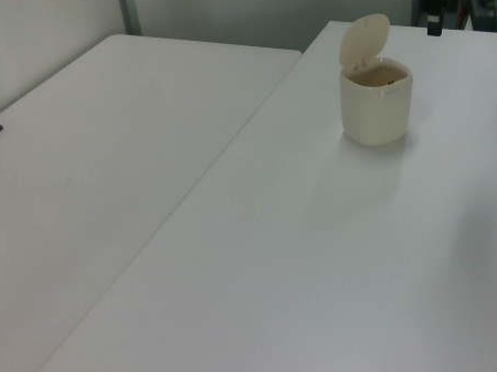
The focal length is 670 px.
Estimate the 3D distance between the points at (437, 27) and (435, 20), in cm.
1.0
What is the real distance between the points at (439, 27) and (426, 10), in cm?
4.4
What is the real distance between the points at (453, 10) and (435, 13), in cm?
12.5
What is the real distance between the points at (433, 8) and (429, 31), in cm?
4.7
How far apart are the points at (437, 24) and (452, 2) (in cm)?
10.0
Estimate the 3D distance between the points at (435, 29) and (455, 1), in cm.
10.0
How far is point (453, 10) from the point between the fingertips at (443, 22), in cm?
4.3
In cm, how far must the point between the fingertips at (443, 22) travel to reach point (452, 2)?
4.5
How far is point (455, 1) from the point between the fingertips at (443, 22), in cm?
4.7
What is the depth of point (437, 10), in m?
0.981
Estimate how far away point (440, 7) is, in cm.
97.7
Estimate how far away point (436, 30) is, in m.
1.019
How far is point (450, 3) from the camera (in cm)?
108.9
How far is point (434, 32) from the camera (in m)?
1.023
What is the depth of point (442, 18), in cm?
101.1
